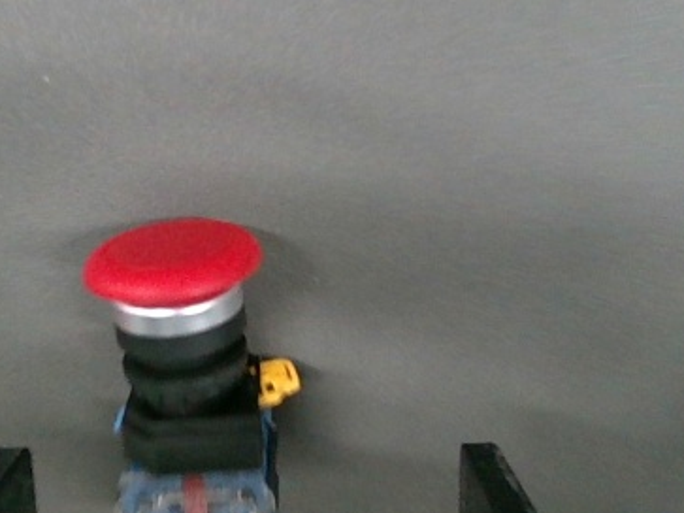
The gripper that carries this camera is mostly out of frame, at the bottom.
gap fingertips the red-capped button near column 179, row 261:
5.6 cm.
